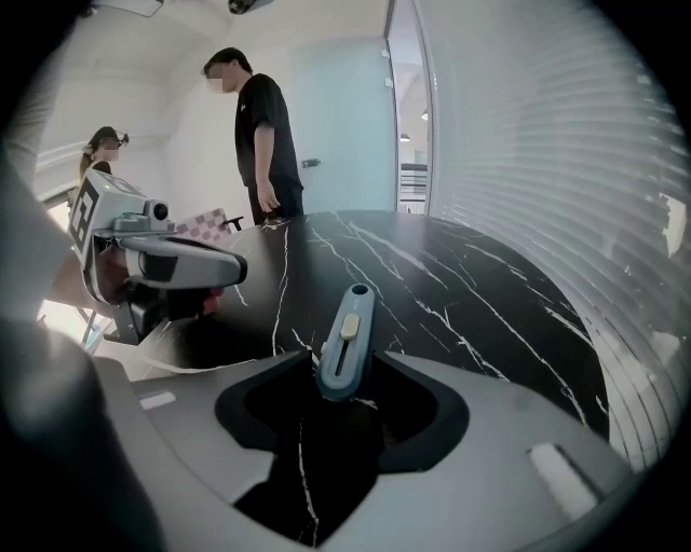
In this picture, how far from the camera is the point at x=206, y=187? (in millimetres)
1568 millimetres

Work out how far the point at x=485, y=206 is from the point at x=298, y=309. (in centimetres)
51.4 centimetres

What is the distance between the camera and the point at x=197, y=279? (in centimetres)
9.6 centimetres

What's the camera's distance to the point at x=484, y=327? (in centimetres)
11.3 centimetres

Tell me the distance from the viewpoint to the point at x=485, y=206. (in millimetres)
346 millimetres

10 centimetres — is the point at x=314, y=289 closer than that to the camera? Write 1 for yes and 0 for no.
0

